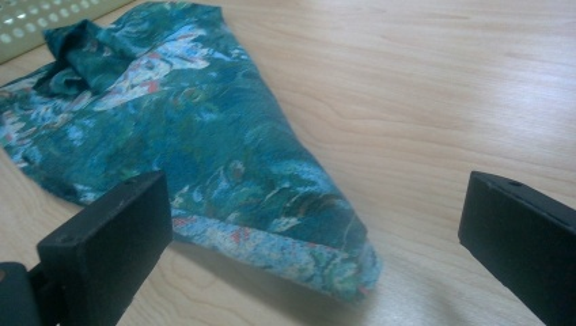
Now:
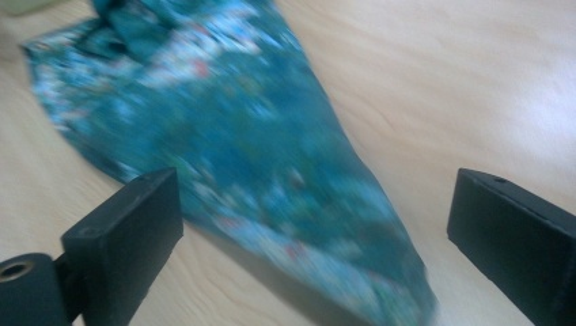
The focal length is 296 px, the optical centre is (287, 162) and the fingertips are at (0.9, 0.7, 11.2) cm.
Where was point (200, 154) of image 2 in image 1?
[150, 163]
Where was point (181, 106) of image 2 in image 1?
[130, 122]
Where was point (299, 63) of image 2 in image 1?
[245, 70]
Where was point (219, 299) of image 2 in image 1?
[178, 300]
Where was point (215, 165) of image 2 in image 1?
[165, 171]
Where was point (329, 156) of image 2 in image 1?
[270, 146]
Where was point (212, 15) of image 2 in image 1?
[166, 43]
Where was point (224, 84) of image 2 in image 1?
[173, 98]
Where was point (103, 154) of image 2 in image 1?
[59, 180]
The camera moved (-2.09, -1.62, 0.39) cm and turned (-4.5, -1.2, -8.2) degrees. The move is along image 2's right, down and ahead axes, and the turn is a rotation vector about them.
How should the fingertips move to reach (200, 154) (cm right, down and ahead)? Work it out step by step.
Same point in image 1: (150, 163)
Lens distortion: small
With the camera's turn undone = (150, 163) rotated by (4.5, 1.2, 8.2) degrees = (160, 121)
Parallax in x = 160 − 200 = -40 px
Pixels from centre = 160 − 287 = -127 px
Depth = (focal length × move right − pixels from centre × move ahead) / parallax = (296 × (-2.09) − (-127) × 0.39) / (-40) = (-618.64 − (-49.53)) / (-40) = -569.11 / (-40) = 14.2 cm
Right of the camera = (x − centre x) × depth / focal length = (200 − 287) × 14.2 / 296 = -4.2 cm
Down from the camera = (y − centre y) × depth / focal length = (154 − 162) × 14.2 / 296 = -0.4 cm
Offset = (right, down, depth) − fingertips = (-4.2, -0.4, 14.2) − (0.9, 0.7, 11.2) = (-5.1, -1.1, 3.0) cm
Would closing now pinch that exact spot? no
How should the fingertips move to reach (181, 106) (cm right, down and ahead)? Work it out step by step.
Same point in image 1: (130, 122)
Lens distortion: small
With the camera's turn undone = (130, 122) rotated by (4.5, 1.2, 8.2) degrees = (144, 77)
Parallax in x = 144 − 181 = -37 px
Pixels from centre = 144 − 287 = -143 px
Depth = (focal length × move right − pixels from centre × move ahead) / parallax = (296 × (-2.09) − (-143) × 0.39) / (-37) = (-618.64 − (-55.77)) / (-37) = -562.87 / (-37) = 15.2 cm
Right of the camera = (x − centre x) × depth / focal length = (181 − 287) × 15.2 / 296 = -5.4 cm
Down from the camera = (y − centre y) × depth / focal length = (106 − 162) × 15.2 / 296 = -2.9 cm
Offset = (right, down, depth) − fingertips = (-5.4, -2.9, 15.2) − (0.9, 0.7, 11.2) = (-6.3, -3.6, 4.0) cm
Would closing now pinch that exact spot? no
